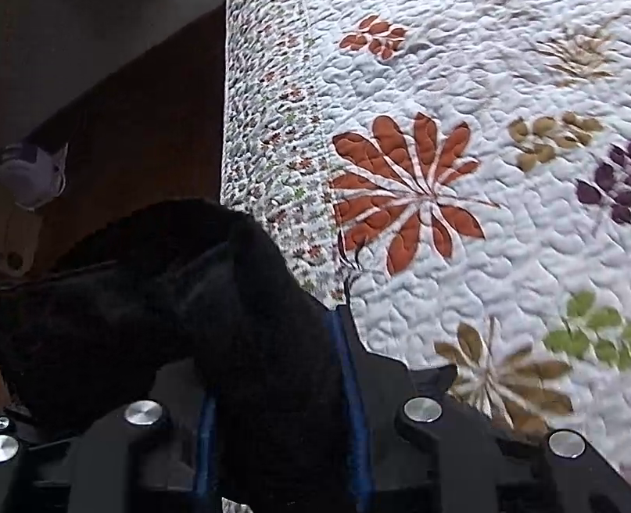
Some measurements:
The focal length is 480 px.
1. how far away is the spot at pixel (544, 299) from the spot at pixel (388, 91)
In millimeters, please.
Looks like 268 mm.
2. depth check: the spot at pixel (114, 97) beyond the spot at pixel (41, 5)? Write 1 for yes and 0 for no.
1
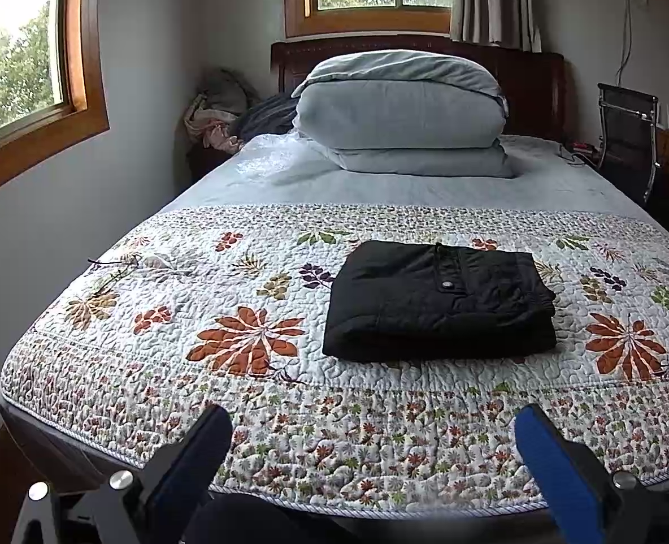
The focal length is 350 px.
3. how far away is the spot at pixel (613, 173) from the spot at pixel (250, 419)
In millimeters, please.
Looks like 1908 mm.
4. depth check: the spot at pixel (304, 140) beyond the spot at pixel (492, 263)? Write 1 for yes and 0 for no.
1
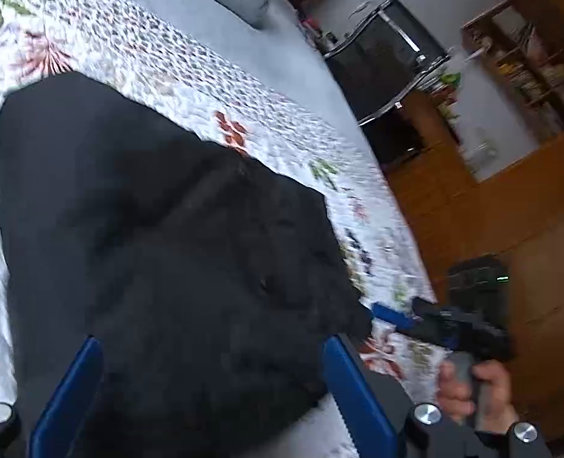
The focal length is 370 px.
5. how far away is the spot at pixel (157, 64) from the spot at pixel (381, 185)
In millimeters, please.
Looks like 715 mm.
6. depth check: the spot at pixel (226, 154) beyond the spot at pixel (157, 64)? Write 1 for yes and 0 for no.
0
